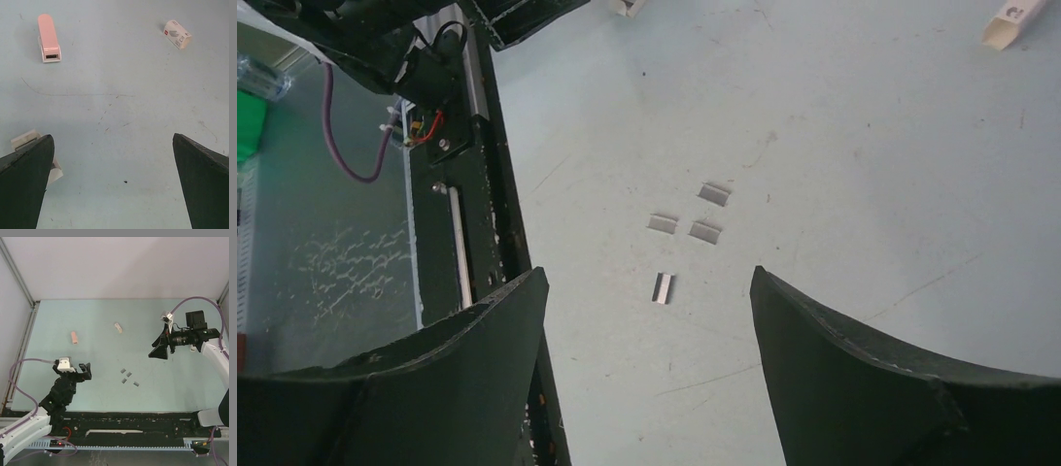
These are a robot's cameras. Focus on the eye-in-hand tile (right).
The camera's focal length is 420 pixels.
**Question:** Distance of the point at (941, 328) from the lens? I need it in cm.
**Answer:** 28

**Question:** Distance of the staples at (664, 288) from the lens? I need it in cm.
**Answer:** 37

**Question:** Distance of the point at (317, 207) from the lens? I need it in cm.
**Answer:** 61

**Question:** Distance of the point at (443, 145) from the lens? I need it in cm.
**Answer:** 52

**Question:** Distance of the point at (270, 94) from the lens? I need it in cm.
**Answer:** 74

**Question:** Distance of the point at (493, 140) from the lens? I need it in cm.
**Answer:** 51

